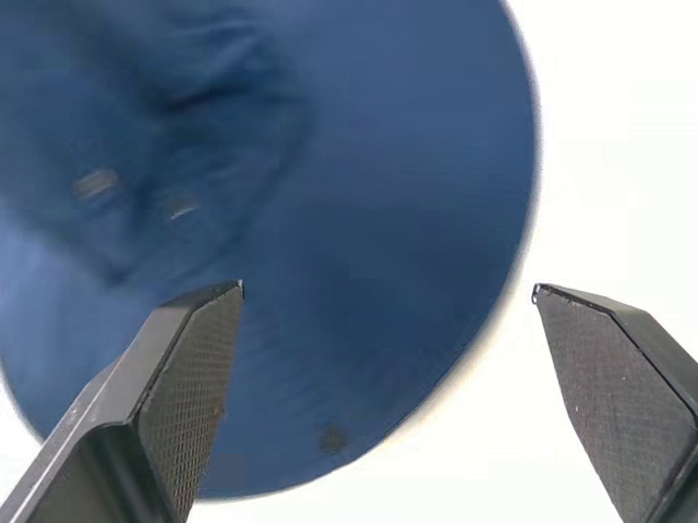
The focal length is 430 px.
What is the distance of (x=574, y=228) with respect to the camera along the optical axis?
177 mm

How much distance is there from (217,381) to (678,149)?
19.3 centimetres

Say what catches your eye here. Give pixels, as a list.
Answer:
- brim [360,272]

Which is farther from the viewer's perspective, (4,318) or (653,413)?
(4,318)

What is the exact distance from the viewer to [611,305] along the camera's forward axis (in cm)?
7.8

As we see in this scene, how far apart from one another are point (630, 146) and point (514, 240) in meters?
0.061

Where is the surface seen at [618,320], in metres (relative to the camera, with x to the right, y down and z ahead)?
(0.046, 0.010, 0.073)

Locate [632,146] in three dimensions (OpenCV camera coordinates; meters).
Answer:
(0.118, -0.049, 0.177)

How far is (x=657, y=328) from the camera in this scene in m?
0.071

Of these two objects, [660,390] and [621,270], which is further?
[621,270]

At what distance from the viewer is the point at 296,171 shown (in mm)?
200

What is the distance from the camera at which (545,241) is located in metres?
0.178

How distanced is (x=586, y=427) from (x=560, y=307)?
24 millimetres

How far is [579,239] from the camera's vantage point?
175mm

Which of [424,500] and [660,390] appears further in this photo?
[424,500]

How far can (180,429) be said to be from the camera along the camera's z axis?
6.8 centimetres

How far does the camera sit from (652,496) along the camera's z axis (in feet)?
0.210

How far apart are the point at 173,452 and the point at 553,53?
223 millimetres
